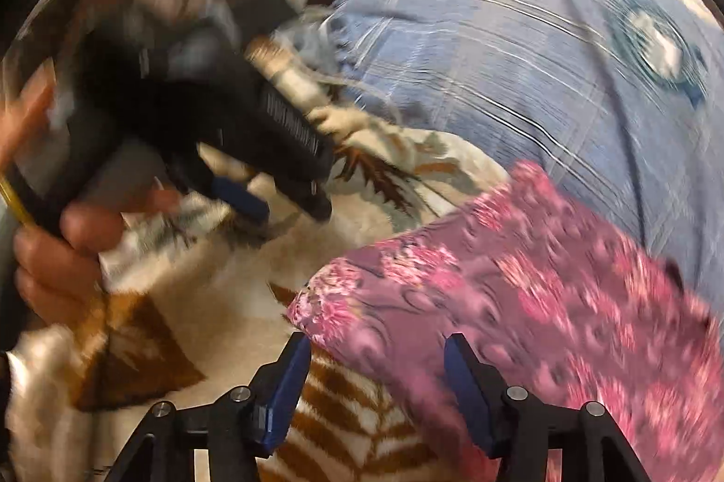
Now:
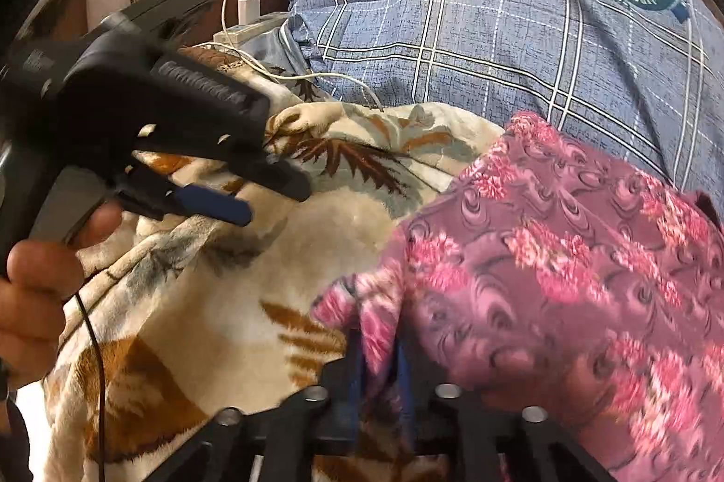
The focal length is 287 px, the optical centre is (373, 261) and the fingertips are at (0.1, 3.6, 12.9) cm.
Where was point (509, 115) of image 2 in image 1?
[513, 159]
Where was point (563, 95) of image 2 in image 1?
[567, 152]
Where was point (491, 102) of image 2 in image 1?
[500, 144]
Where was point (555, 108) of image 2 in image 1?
[557, 163]
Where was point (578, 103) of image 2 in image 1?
[578, 163]
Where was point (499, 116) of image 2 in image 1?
[504, 158]
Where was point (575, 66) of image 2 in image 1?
[584, 129]
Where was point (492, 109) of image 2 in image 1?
[499, 151]
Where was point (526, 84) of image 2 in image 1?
[535, 136]
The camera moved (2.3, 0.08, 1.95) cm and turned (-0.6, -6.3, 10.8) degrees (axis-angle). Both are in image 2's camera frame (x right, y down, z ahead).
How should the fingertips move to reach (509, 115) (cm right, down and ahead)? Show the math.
In image 1: (513, 159)
Lens distortion: too large to triangulate
Estimated depth ≈ 21.2 cm
Right of the camera ≈ 12.2 cm
Down from the camera ≈ -13.1 cm
From the fingertips = (right, down, depth) − fingertips = (12.2, -13.1, 21.2) − (0.1, 3.6, 12.9) = (12.1, -16.7, 8.3) cm
Between the fingers? no
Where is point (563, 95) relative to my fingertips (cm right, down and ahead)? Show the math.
In image 1: (567, 152)
Lens distortion: too large to triangulate
Estimated depth ≈ 17.5 cm
Right of the camera ≈ 16.4 cm
Down from the camera ≈ -14.3 cm
From the fingertips = (right, down, depth) − fingertips = (16.4, -14.3, 17.5) − (0.1, 3.6, 12.9) = (16.3, -17.9, 4.6) cm
Between the fingers? no
